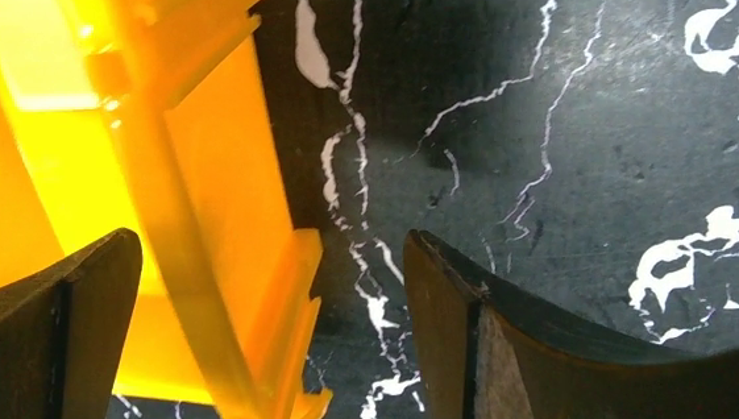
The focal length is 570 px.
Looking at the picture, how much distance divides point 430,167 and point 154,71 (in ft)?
0.32

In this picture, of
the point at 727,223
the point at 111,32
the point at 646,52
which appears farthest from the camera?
the point at 727,223

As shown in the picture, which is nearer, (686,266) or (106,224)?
(686,266)

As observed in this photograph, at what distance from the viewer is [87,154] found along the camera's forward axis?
0.19 metres

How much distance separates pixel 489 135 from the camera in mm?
168

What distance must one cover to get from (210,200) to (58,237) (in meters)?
0.12

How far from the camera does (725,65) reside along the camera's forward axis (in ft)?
0.49

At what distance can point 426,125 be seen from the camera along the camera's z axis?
169 mm

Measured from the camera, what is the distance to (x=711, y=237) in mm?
176

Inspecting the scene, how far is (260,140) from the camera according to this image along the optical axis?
165 millimetres

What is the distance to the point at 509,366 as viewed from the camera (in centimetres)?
8.1

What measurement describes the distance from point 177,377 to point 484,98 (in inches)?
5.17

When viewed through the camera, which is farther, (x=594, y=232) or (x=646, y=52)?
(x=594, y=232)

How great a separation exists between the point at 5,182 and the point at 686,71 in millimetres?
210

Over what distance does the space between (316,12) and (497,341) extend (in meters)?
0.11

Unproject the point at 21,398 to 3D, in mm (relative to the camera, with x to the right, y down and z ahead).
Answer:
(-51, 28, 79)

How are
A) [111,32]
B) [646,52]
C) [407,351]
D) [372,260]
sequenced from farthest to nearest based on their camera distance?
[407,351]
[372,260]
[646,52]
[111,32]

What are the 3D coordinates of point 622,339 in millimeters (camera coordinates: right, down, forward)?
(33, 17, 82)

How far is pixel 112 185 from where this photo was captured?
0.19m

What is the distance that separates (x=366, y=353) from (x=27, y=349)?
15.8 cm

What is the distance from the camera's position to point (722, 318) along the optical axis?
7.53 inches

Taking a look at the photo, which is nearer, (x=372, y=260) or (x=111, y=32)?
(x=111, y=32)

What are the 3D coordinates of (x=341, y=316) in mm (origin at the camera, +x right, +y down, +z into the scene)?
(-11, 40, 218)
